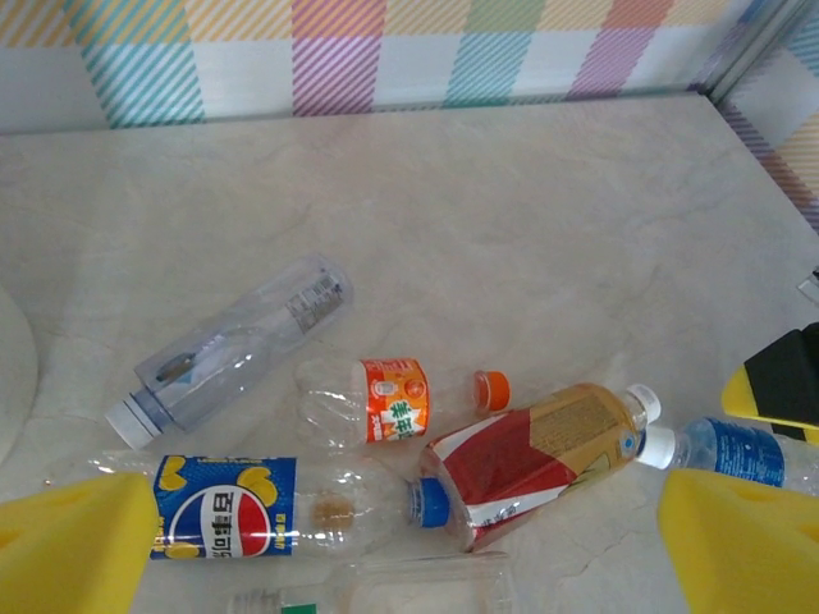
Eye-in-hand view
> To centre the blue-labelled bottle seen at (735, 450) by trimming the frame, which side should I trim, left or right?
Left
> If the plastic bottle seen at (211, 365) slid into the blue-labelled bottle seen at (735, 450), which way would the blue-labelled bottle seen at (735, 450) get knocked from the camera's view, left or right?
Right
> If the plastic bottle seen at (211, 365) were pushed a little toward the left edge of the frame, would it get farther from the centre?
Yes
